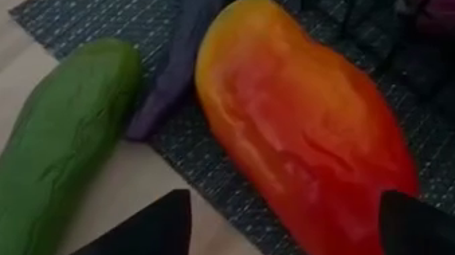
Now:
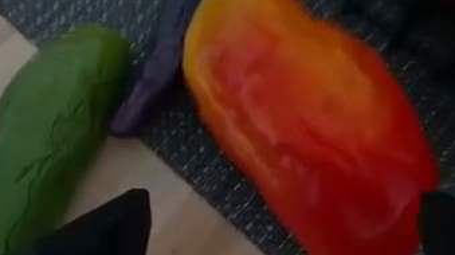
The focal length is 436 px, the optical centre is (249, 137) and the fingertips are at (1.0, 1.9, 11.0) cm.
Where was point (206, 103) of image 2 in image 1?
[216, 114]
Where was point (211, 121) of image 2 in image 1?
[220, 130]
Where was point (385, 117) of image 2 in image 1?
[376, 132]
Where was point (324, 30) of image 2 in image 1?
[323, 53]
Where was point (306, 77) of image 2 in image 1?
[308, 94]
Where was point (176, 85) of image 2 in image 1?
[187, 97]
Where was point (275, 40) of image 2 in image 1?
[281, 61]
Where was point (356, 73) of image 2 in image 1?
[350, 92]
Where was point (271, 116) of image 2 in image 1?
[277, 127]
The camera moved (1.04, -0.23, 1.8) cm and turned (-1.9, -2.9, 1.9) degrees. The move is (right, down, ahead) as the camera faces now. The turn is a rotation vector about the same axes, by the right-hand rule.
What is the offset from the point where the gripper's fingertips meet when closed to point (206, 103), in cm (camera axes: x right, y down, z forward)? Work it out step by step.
In image 1: (216, 114)
Lens distortion: small
Without the rotation = (216, 114) rotated by (1.9, 2.9, -1.9) degrees = (237, 100)
Disparity in x = 237 - 206 = 31 px
Pixels from centre = 237 - 249 = -12 px
Depth = (focal length * move right - pixels from centre * move ahead) / disparity = (436 * 1.04 - (-12) * 1.8) / 31 = (453.44 - (-21.6)) / 31 = 475.04 / 31 = 15.3 cm
Right of the camera = (x - centre x) * depth / focal length = (206 - 249) * 15.3 / 436 = -1.5 cm
Down from the camera = (y - centre y) * depth / focal length = (103 - 137) * 15.3 / 436 = -1.2 cm
From the fingertips = (right, down, depth) - fingertips = (-1.5, -1.2, 15.3) - (1.0, 1.9, 11.0) = (-2.5, -3.1, 4.3) cm
Would closing now pinch that exact spot? no
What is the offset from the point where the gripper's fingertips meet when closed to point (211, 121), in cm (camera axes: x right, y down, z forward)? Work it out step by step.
In image 1: (220, 130)
Lens distortion: small
Without the rotation = (220, 130) rotated by (1.9, 2.9, -1.9) degrees = (242, 116)
Disparity in x = 242 - 211 = 31 px
Pixels from centre = 242 - 249 = -7 px
Depth = (focal length * move right - pixels from centre * move ahead) / disparity = (436 * 1.04 - (-7) * 1.8) / 31 = (453.44 - (-12.6)) / 31 = 466.04 / 31 = 15.0 cm
Right of the camera = (x - centre x) * depth / focal length = (211 - 249) * 15.0 / 436 = -1.3 cm
Down from the camera = (y - centre y) * depth / focal length = (121 - 137) * 15.0 / 436 = -0.6 cm
From the fingertips = (right, down, depth) - fingertips = (-1.3, -0.6, 15.0) - (1.0, 1.9, 11.0) = (-2.3, -2.5, 4.0) cm
Would closing now pinch that exact spot? no
